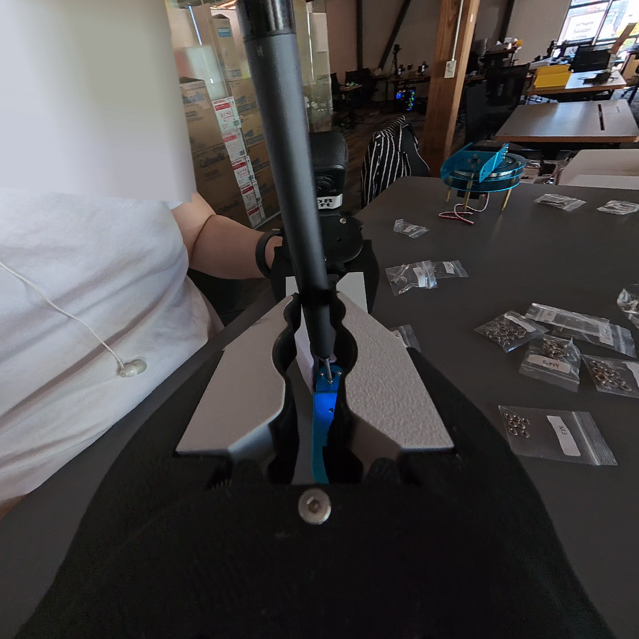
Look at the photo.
Based on this photo, what's the distance between the grey electric screwdriver at [287, 173] and the spot at [534, 231] (cm)? Reply in plain English.
=> The spot at [534, 231] lies at a distance from the grey electric screwdriver at [287, 173] of about 48.4 centimeters.
Is the spot at [303, 228] less than 20 centimeters from the camera? (Y/N)
=> Y
Camera-to-grey electric screwdriver at [287, 173] range (cm)? Reply in plain English.
=> Measured from the camera, the grey electric screwdriver at [287, 173] is 9.3 centimeters away.
how about the spot at [186, 215], is it farther than 21 centimeters from the camera
(Y/N)
=> Y
If you stretched a string from the spot at [303, 228] straight to the spot at [190, 50], how long would it be (cm)? Reply in plain English.
=> The segment joining the spot at [303, 228] and the spot at [190, 50] has a length of 294.8 centimeters.
Camera-to-spot at [410, 197] range (cm)? Reply in plain English.
=> The camera sees the spot at [410, 197] at a depth of 56.8 centimeters.
So how far away from us is the spot at [392, 261] in this picture (cm)? Reply in plain English.
=> In this image, the depth of the spot at [392, 261] is roughly 40.5 centimeters.
Depth estimate for the spot at [534, 231], please. Report lengths in cm. Reply in plain English.
=> In camera coordinates, the spot at [534, 231] has a depth of 41.9 centimeters.
